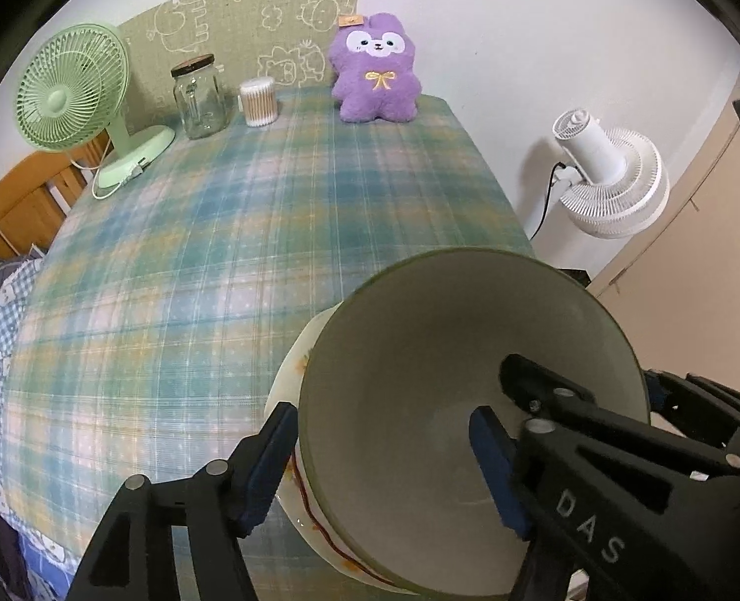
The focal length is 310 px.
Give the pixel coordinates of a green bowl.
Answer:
[428, 378]

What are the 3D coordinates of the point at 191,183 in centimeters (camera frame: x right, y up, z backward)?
(-23.7, 16.0, -33.3)

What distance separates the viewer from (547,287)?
4.16 inches

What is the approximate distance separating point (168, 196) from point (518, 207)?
0.86 meters

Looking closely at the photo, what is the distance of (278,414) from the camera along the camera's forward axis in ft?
0.31

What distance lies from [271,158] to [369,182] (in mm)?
140

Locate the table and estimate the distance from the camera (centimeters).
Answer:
[230, 229], 28.7 centimeters

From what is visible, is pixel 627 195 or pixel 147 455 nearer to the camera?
pixel 147 455

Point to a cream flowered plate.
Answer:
(299, 477)

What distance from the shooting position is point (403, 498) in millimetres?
94

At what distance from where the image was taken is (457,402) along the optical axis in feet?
0.40

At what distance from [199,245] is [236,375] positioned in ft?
0.49

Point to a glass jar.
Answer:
(200, 100)

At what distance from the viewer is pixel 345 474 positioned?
0.08 m

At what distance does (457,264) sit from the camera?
0.11 metres

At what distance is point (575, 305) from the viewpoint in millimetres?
100

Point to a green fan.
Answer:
(71, 95)

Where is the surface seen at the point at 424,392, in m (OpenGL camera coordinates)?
(0.022, -0.037, -0.119)

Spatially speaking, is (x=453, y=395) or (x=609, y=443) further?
(x=453, y=395)

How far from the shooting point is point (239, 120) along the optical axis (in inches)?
16.81

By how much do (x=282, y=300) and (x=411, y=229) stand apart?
141mm

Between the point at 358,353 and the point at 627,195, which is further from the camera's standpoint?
the point at 627,195

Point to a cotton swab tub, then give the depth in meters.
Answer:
[259,100], 0.371 meters
